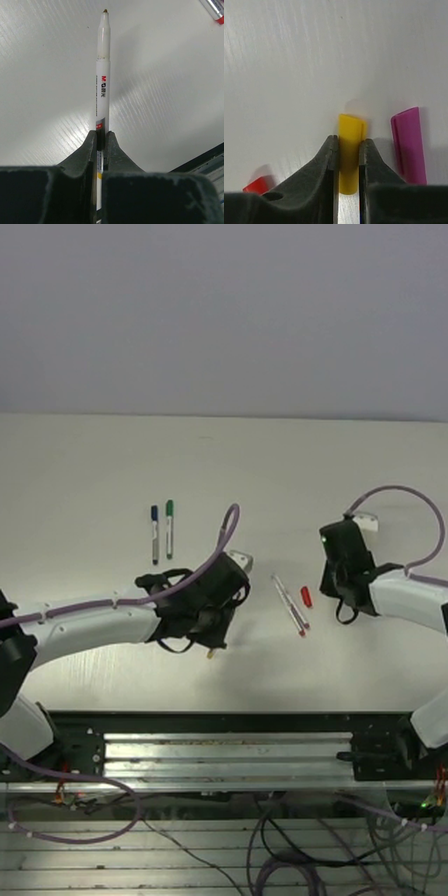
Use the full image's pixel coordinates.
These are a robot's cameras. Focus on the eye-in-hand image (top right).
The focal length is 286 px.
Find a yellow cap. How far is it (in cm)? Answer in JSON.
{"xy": [351, 130], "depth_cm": 14.4}
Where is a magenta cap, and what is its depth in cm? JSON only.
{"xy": [408, 144], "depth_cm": 14.3}
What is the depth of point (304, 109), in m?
0.15
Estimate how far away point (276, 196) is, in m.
0.07
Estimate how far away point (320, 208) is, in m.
0.07
